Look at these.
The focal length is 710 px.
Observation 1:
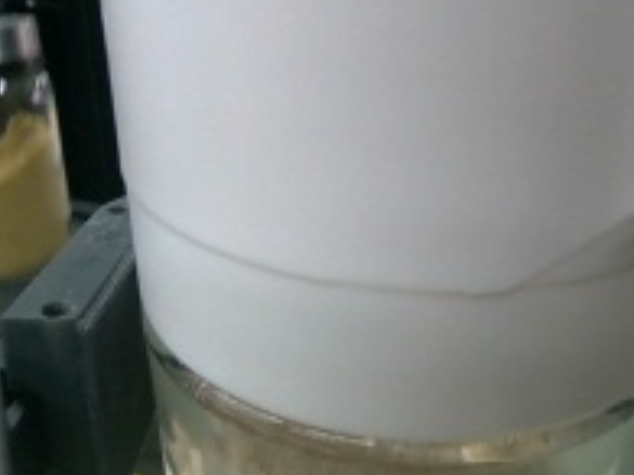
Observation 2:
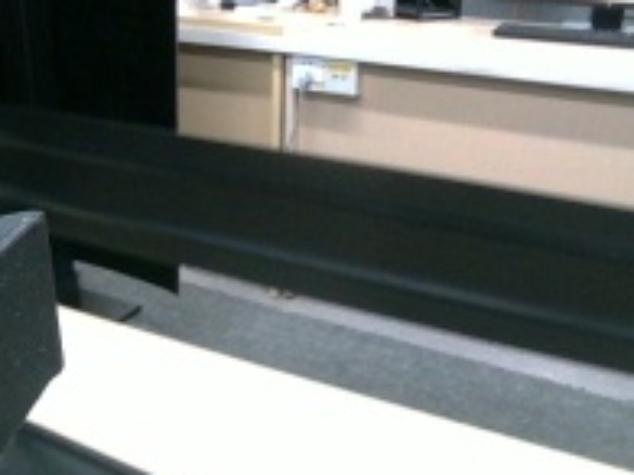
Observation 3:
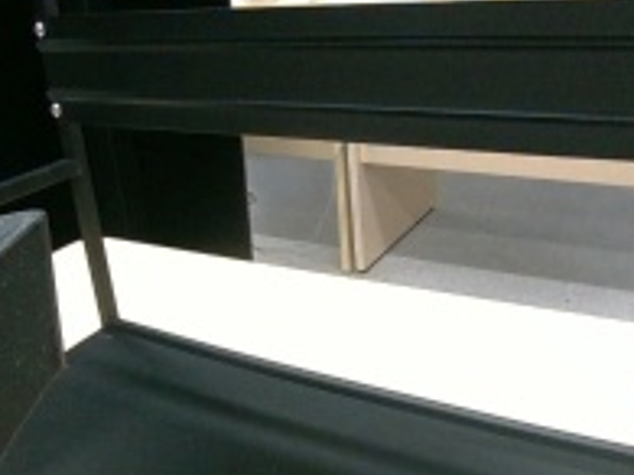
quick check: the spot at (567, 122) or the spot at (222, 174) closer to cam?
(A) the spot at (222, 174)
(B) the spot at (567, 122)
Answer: B
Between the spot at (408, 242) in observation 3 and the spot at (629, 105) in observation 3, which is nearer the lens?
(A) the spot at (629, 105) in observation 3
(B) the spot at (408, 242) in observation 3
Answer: A
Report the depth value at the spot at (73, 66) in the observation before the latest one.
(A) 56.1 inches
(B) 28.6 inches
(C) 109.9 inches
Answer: A
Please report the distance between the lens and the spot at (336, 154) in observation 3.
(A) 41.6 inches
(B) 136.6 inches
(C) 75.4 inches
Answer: C
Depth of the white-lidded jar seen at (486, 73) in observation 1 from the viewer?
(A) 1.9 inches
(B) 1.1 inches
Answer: A
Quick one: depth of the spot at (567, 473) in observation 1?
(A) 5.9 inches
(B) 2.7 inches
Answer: B
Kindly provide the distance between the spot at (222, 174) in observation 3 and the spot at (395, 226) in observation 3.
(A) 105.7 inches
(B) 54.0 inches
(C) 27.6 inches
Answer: C
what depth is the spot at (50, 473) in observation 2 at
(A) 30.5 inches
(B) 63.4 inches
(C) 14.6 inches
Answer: C
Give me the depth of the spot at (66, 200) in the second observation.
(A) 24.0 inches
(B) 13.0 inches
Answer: B
